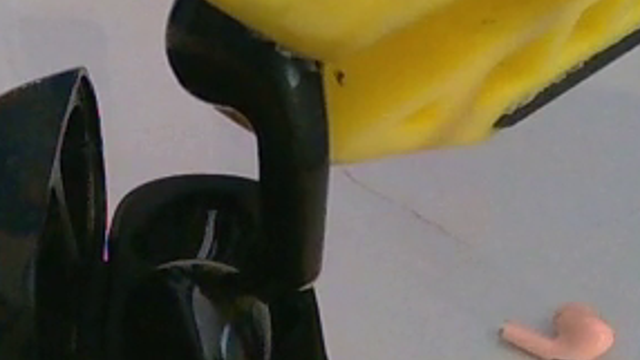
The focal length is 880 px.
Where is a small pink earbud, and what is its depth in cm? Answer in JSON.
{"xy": [585, 336], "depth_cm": 26.4}
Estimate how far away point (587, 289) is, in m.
0.29
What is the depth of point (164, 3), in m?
0.54
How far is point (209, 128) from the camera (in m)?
0.40
